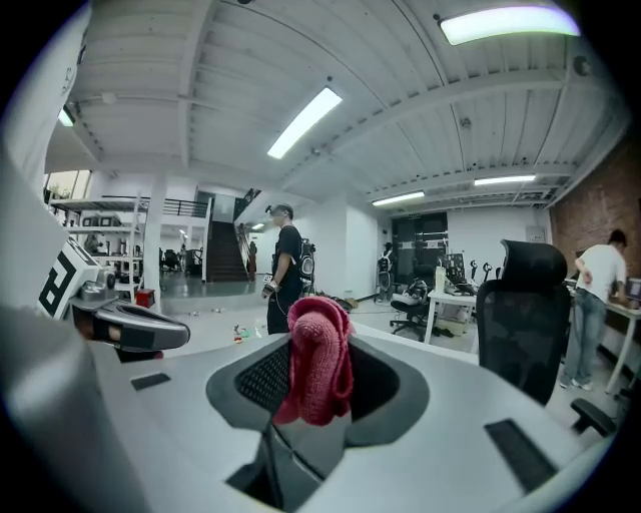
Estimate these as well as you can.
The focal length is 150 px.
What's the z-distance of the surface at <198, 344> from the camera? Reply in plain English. Depth: 142 centimeters.
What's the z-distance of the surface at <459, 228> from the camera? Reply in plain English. Depth: 335 centimeters.
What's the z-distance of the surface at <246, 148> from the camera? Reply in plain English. Depth: 206 centimeters.
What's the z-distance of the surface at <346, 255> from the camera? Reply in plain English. Depth: 340 centimeters.
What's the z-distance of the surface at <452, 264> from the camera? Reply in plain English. Depth: 124 centimeters.
